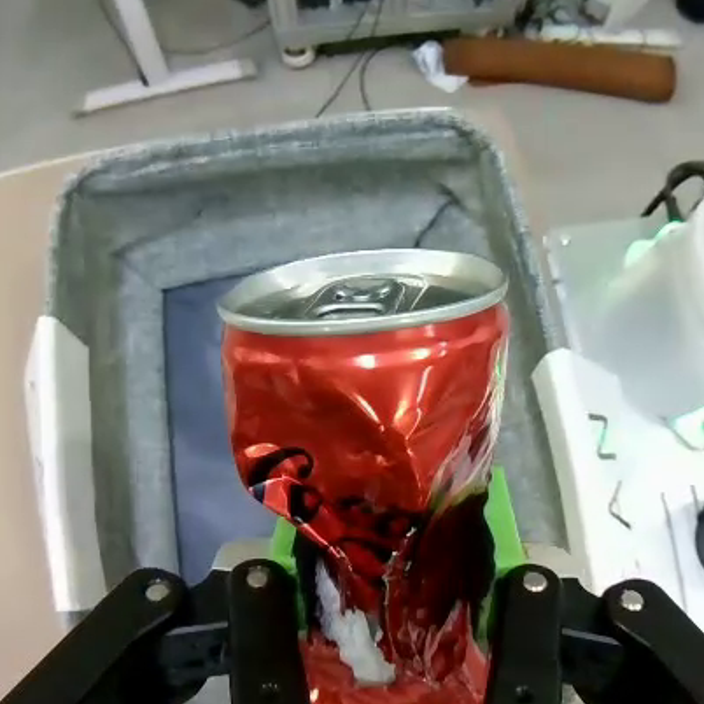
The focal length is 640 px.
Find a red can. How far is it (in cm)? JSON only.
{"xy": [365, 358], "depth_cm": 9.8}
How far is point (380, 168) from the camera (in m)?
0.329
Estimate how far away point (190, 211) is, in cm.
34.6
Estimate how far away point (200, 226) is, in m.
0.358
